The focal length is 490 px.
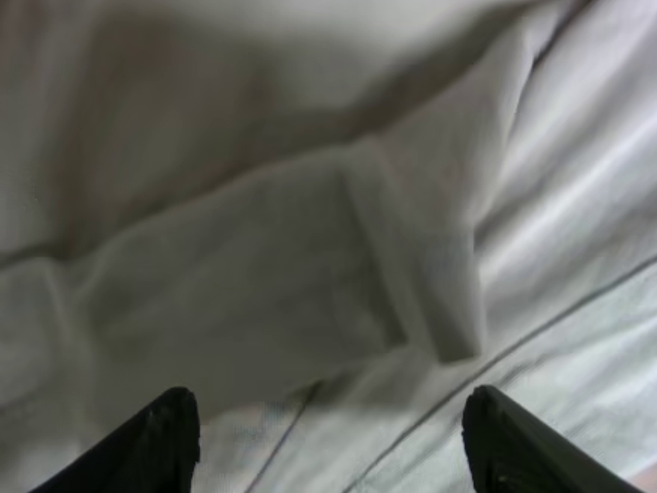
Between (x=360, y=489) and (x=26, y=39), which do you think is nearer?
(x=26, y=39)

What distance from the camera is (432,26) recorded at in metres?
0.114

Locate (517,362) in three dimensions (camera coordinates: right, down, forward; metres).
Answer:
(0.049, 0.030, 0.125)

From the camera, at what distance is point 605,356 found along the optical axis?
0.122 metres

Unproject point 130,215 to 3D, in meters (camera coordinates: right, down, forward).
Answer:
(-0.048, -0.008, 0.119)

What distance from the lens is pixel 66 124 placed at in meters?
0.116

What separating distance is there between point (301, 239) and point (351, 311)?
22 millimetres

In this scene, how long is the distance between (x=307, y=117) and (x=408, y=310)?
5.3 cm

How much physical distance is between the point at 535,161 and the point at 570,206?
0.046 feet

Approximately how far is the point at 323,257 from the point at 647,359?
0.086 meters

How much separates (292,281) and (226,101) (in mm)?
46

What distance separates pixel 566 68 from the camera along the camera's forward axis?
11.6cm

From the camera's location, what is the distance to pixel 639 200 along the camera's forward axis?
0.399 feet

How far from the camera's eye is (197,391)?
4.89 inches

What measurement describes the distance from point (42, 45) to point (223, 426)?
0.102 metres

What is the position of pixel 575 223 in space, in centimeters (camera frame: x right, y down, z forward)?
(6.1, -0.6, 11.9)

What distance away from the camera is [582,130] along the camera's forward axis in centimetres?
11.8

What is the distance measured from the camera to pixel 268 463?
13.0 centimetres

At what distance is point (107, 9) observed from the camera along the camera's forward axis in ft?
0.367
